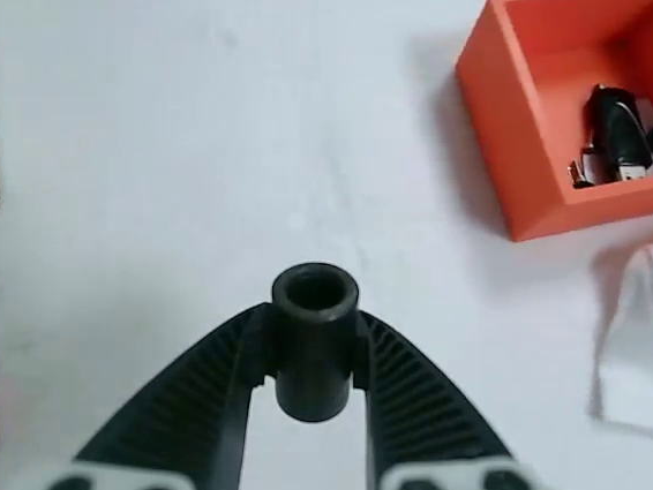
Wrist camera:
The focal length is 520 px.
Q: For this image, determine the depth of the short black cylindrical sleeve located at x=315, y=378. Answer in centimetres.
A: Depth: 12.8 centimeters.
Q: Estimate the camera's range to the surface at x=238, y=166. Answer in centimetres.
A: Close to 24.5 centimeters.
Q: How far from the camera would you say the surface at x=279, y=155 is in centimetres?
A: Looks like 24.8 centimeters.
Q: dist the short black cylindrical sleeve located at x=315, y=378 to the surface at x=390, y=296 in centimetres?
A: Best guess: 10.7 centimeters.
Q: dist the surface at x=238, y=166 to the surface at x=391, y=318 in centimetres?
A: Looks like 10.0 centimeters.
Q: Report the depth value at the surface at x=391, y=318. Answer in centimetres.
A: 22.7 centimeters.
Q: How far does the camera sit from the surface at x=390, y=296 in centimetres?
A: 23.0 centimeters from the camera.
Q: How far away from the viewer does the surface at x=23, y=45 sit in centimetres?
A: About 25.9 centimeters.
